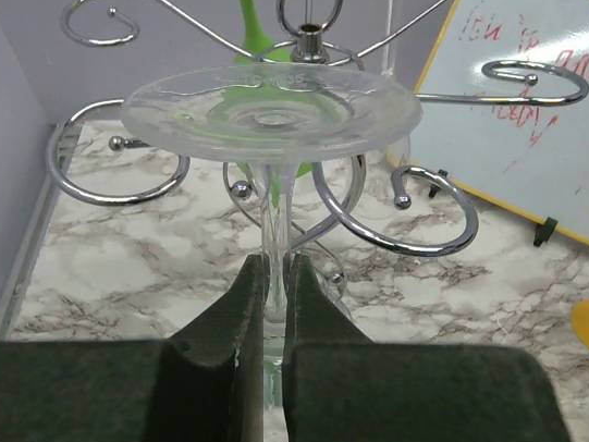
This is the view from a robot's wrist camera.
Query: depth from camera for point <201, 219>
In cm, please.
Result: Around 56 centimetres.
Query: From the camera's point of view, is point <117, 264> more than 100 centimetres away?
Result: No
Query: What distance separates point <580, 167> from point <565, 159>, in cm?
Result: My estimate is 2 centimetres.
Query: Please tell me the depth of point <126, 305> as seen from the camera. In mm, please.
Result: About 476 millimetres from the camera.
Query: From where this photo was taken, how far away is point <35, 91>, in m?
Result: About 0.64 metres from the camera.
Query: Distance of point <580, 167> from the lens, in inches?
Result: About 21 inches.
